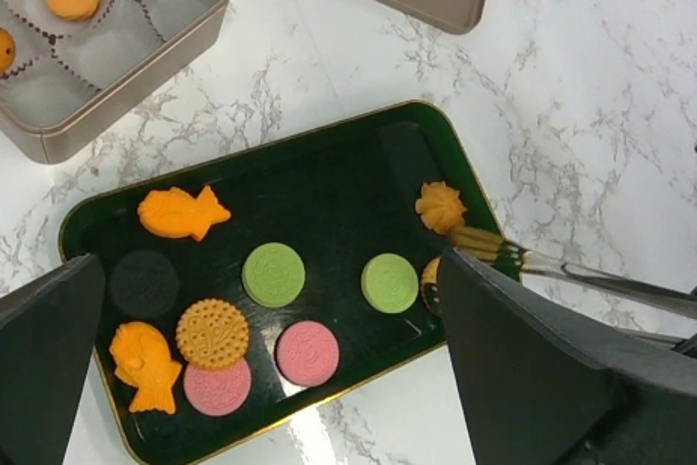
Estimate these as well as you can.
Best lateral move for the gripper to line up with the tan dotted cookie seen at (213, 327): left.
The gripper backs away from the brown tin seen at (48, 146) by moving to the right.
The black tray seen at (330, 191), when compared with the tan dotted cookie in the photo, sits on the right.
